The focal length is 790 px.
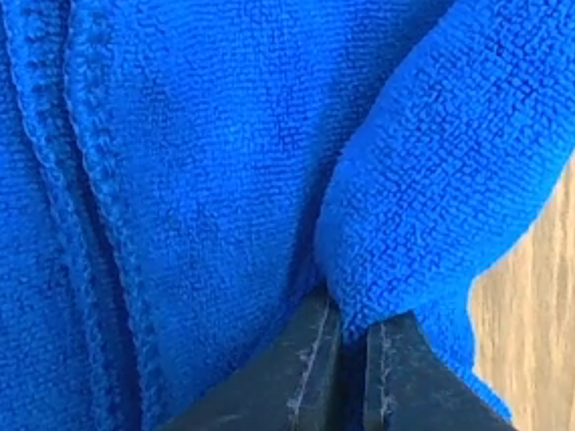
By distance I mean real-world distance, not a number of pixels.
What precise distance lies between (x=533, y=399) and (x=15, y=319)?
14.0cm

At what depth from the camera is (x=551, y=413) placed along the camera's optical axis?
0.214m

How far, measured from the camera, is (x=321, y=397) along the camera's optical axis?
10.6cm

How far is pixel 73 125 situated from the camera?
0.401 feet

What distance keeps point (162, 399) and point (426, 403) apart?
62 mm

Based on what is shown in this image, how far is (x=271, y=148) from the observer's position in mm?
140

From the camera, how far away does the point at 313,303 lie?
0.438 ft

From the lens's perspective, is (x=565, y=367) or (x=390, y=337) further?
(x=565, y=367)

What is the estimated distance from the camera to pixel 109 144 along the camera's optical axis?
126 mm

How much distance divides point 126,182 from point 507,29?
0.066m

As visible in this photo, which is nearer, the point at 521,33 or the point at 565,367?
the point at 521,33

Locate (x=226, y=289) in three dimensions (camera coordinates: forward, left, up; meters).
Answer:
(0.141, 0.010, -0.013)

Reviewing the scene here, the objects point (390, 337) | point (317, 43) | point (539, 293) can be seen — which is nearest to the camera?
point (390, 337)

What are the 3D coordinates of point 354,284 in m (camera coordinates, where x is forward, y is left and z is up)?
(0.130, -0.011, -0.011)

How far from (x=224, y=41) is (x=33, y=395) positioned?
6.5 cm

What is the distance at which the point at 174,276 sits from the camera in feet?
0.445

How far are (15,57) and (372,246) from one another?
6.0 centimetres

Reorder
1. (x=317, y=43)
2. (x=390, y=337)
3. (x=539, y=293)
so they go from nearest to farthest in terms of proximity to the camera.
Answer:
(x=390, y=337) < (x=317, y=43) < (x=539, y=293)

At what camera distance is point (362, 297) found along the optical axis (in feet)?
0.426

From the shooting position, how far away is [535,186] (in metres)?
0.132

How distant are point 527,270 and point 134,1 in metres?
0.122

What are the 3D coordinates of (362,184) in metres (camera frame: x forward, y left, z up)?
(0.131, -0.013, 0.005)
